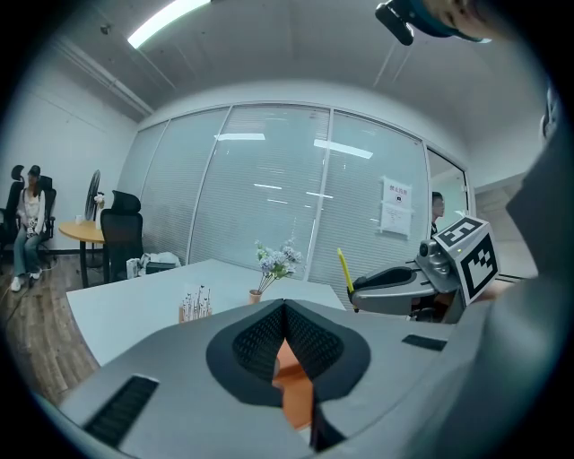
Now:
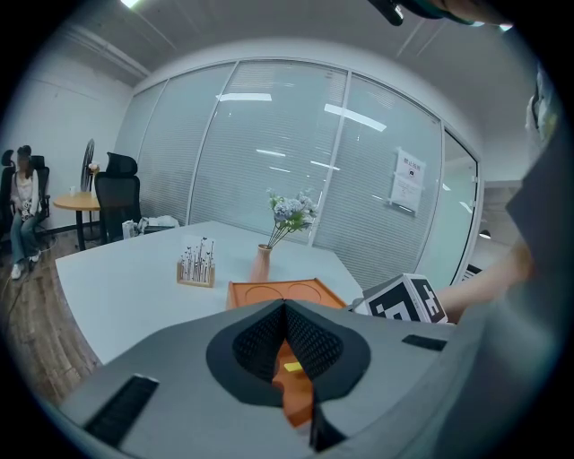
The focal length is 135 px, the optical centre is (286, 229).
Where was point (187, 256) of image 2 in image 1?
[188, 302]
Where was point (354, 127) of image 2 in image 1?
[340, 157]
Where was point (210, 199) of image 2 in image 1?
[209, 234]
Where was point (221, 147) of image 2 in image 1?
[218, 185]
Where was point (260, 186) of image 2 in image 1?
[256, 223]
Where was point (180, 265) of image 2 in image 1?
[182, 309]
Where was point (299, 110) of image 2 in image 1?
[289, 148]
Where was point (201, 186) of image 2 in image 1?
[201, 221]
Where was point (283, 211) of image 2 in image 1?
[267, 265]
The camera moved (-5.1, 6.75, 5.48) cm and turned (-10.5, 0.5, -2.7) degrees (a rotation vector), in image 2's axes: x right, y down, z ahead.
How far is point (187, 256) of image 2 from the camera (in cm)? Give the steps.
In image 1: (188, 302)
Lens distortion: too large to triangulate
Estimated depth ≈ 31.8 cm
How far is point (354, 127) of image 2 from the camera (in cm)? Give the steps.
In image 1: (340, 157)
Lens distortion: too large to triangulate
Estimated depth ≈ 87.7 cm
